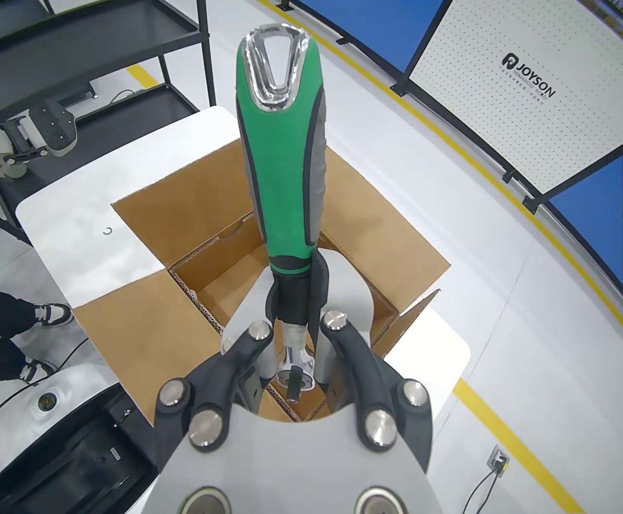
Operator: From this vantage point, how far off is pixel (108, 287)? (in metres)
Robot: approximately 0.463 metres
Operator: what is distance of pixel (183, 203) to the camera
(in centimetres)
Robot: approximately 31.3 centimetres
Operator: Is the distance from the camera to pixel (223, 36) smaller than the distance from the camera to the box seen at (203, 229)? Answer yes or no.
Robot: no
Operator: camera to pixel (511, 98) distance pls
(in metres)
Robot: approximately 1.513 metres
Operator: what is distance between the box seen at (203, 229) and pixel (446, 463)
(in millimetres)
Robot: approximately 1428 millimetres
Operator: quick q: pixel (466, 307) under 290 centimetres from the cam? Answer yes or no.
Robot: yes
